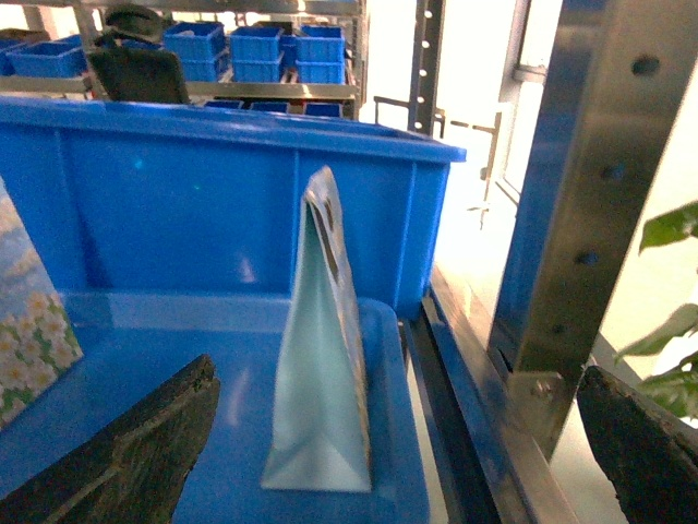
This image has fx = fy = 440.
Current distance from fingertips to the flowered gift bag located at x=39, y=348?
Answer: 30.1 centimetres
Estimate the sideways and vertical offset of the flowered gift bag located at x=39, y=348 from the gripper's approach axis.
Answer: left: 23.0 centimetres, then down: 12.4 centimetres
